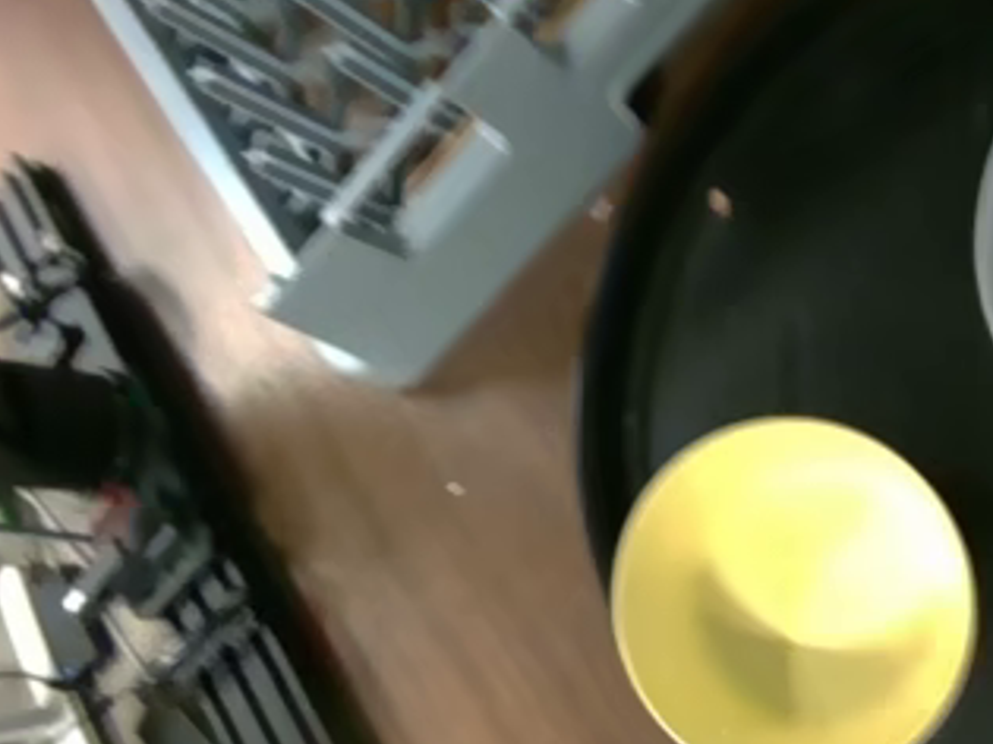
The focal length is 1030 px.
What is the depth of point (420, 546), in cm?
46.9
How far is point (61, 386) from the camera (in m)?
0.489
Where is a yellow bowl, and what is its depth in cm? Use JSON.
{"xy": [789, 569], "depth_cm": 37.6}
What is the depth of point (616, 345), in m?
0.416
